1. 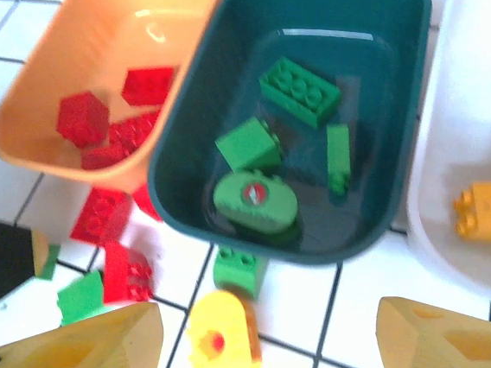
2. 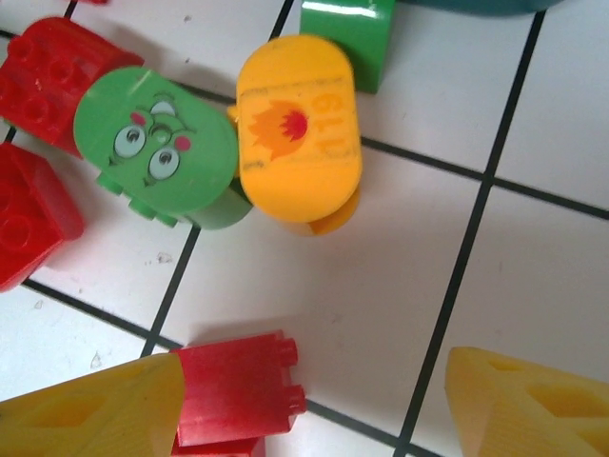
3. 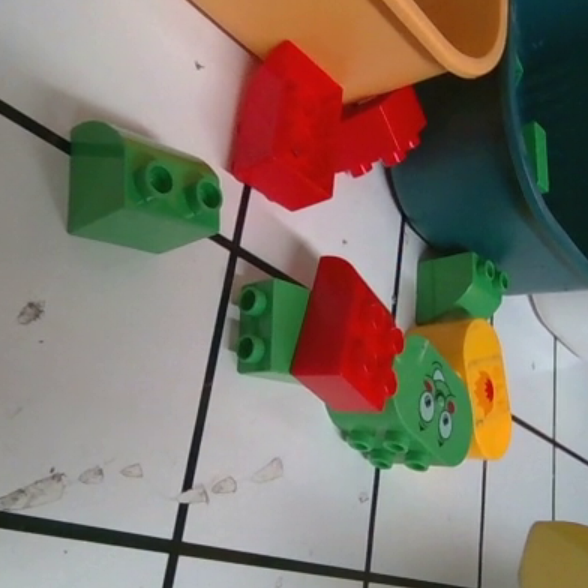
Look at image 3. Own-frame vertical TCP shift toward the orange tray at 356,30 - Up
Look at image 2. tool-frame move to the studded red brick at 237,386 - Left: 1.0 inches, then down: 1.1 inches, then forward: 0.8 inches
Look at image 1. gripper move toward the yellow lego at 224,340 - Left: 1.0 inches, then down: 4.2 inches, then forward: 3.2 inches
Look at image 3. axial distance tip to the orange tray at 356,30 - 5.8 inches
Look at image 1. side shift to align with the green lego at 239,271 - Left: 0.7 inches
